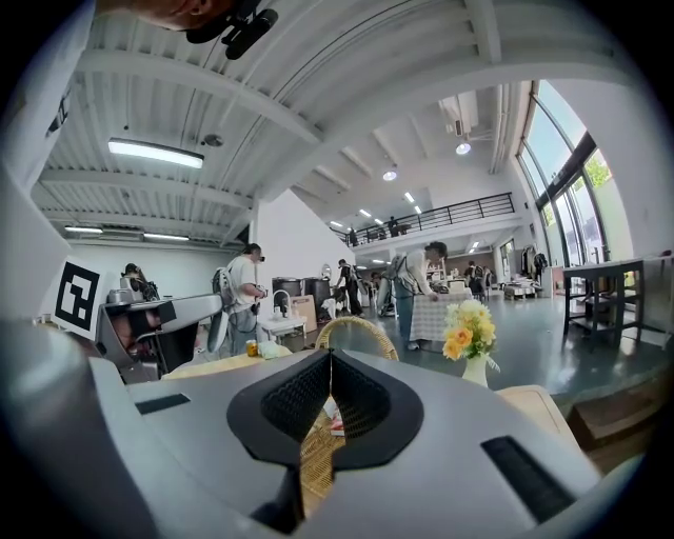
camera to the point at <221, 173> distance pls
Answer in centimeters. 184.0
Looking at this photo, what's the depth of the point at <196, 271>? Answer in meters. 3.720
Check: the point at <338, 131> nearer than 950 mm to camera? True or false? false
